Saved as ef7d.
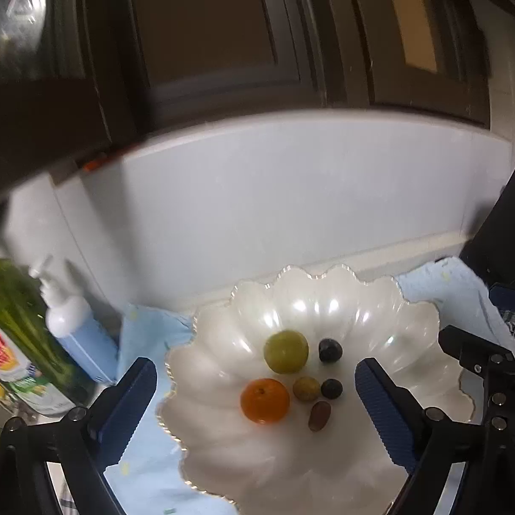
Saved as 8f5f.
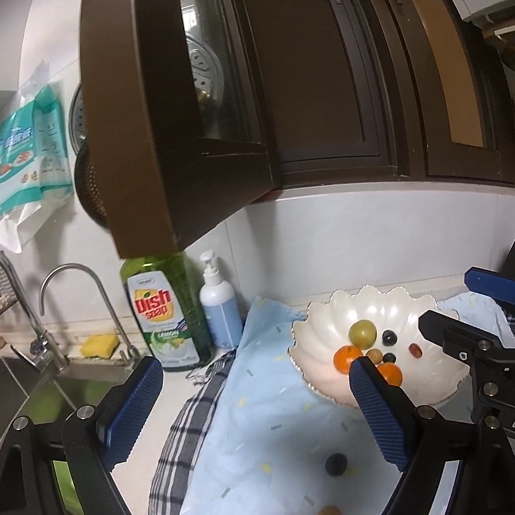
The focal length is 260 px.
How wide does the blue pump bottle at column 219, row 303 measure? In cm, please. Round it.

6 centimetres

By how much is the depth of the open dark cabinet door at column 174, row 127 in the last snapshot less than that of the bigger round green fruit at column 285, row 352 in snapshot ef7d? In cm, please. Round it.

11 centimetres

